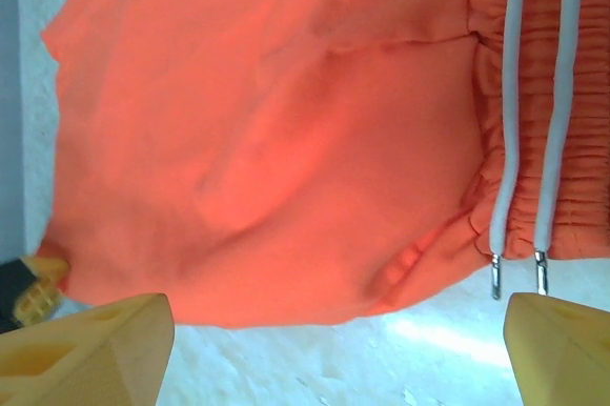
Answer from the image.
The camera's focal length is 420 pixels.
Prompt: Suppose a robot drags the waistband at pixel (589, 112) a little to the left. Relative to the image, is that toward the centre or away from the centre?
Response: toward the centre

Prompt: Would turning the camera to the left make the waistband at pixel (589, 112) drift toward the edge of the frame?
Response: yes

